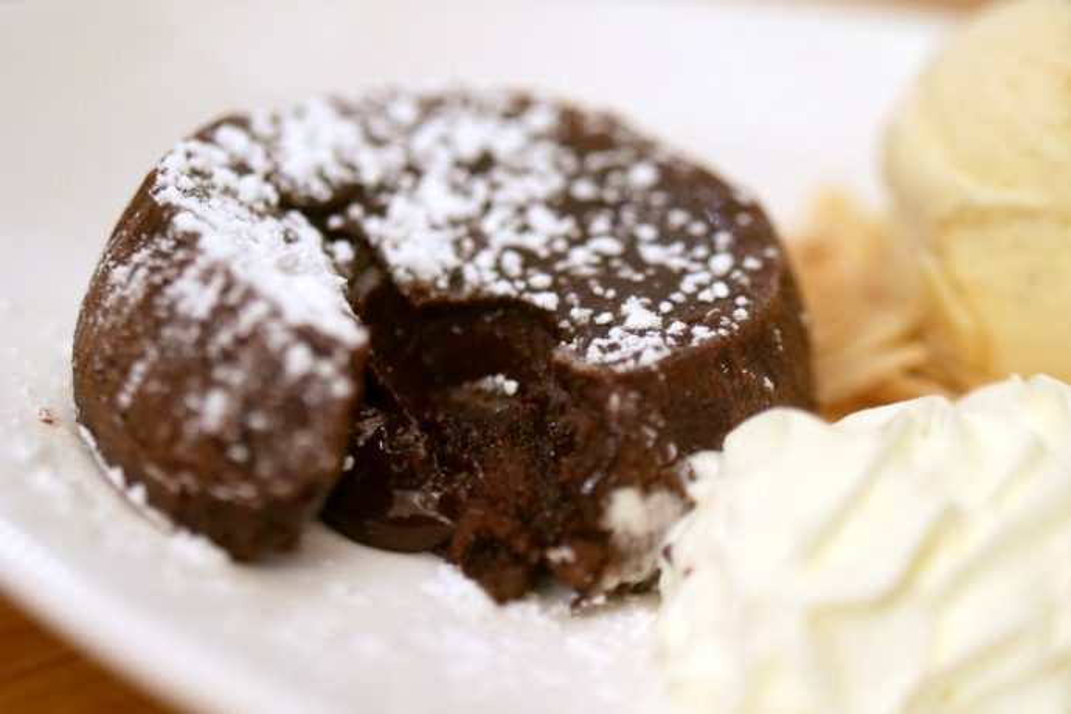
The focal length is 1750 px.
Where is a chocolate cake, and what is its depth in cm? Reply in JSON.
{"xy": [435, 332], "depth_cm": 20.9}
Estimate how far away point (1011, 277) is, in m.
0.231
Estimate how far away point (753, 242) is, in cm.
21.5
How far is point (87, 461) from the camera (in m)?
0.188
